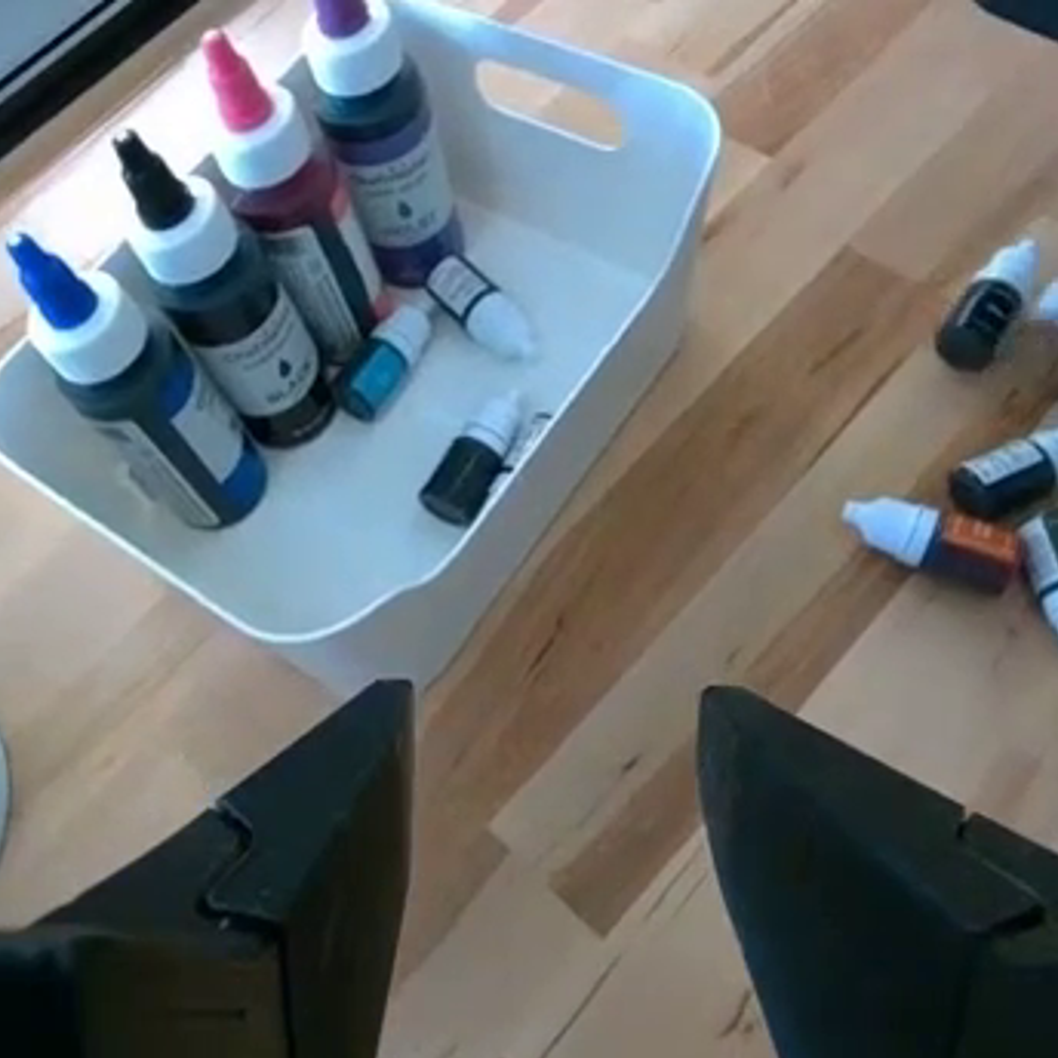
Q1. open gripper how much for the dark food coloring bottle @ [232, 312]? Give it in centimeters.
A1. 3.3

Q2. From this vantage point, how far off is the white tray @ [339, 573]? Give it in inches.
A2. 12.9

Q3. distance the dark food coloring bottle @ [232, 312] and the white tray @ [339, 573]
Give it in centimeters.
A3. 8.9

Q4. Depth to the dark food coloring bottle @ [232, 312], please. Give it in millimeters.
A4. 292

